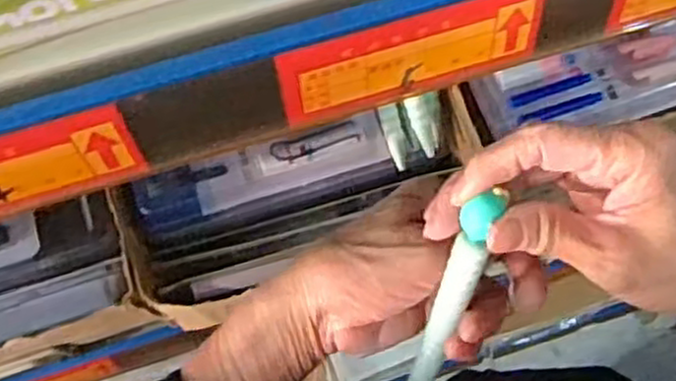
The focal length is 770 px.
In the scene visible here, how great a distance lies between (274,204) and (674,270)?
25.9 cm

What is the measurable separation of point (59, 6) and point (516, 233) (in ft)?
0.549

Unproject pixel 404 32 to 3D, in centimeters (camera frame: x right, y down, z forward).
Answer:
(2.1, -4.9, 24.0)

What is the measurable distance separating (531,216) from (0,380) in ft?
1.333

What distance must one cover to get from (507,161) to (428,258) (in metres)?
0.061

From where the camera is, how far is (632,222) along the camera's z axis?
0.269 meters

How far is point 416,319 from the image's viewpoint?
1.148ft

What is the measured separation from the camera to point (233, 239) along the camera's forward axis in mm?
468

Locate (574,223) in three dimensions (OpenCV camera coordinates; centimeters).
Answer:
(8.6, 1.2, 27.5)

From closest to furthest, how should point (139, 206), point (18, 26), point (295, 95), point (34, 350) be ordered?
point (18, 26) < point (295, 95) < point (139, 206) < point (34, 350)

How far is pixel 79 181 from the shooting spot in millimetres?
253

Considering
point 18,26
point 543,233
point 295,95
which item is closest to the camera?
point 18,26

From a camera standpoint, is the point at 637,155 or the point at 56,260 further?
the point at 56,260

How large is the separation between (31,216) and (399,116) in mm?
227

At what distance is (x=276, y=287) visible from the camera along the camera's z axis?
1.078 ft

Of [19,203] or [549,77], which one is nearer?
[19,203]

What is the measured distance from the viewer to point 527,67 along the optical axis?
467 mm

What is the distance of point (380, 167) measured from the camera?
47.4 centimetres

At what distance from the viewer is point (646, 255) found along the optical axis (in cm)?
26.5

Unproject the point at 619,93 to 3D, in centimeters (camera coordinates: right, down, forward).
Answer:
(17.1, -5.9, 46.3)

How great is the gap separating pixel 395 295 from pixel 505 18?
125 millimetres

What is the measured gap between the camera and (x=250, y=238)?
470mm

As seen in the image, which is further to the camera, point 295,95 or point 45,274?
point 45,274
